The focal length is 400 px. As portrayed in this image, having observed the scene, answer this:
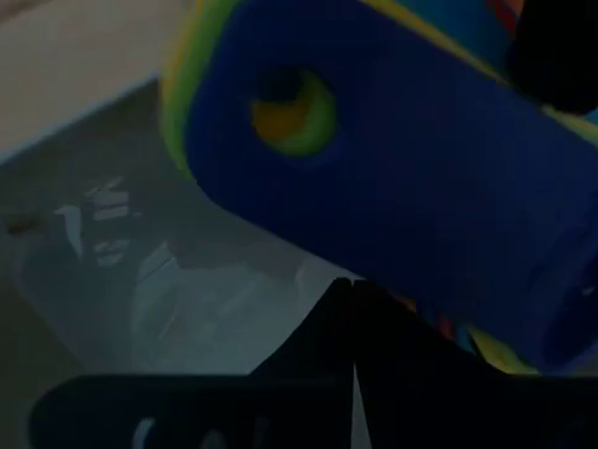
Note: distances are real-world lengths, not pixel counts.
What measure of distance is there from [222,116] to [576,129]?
0.059 m

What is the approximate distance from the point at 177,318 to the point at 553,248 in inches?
5.23

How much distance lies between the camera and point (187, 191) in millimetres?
152

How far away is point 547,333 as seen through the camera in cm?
8.6

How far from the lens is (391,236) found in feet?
0.215

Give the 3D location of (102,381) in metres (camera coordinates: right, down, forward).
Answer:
(-0.017, 0.014, 0.036)

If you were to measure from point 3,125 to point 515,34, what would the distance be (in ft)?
0.497

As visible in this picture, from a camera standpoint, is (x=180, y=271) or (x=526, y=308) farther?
(x=180, y=271)

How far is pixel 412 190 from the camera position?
0.206 ft

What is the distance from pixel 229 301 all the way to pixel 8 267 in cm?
7.8

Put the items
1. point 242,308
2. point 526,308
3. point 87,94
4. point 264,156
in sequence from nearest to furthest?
point 264,156 < point 526,308 < point 87,94 < point 242,308

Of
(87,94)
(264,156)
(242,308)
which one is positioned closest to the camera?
(264,156)

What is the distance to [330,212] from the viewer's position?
62 millimetres

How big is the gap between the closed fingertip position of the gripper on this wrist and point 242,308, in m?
0.070

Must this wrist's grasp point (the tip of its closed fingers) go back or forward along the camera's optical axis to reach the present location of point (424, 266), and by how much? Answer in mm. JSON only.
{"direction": "back", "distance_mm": 39}

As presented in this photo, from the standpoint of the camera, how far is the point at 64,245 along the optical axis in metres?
0.148

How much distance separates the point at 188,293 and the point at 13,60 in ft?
0.318

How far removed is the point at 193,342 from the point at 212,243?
4.1cm

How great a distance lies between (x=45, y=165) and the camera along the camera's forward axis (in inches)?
5.58

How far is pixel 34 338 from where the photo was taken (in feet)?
0.497

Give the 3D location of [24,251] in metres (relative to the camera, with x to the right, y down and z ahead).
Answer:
(-0.097, 0.009, 0.146)

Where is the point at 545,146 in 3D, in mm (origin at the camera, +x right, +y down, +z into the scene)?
(41, -13, 65)

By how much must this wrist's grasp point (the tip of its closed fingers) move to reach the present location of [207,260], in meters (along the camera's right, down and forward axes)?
(-0.051, -0.006, 0.050)

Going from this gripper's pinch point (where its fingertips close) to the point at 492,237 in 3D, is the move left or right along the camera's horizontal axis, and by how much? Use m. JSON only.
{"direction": "right", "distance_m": 0.019}

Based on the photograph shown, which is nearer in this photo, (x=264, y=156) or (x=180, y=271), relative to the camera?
(x=264, y=156)

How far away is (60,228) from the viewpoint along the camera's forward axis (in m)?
0.146
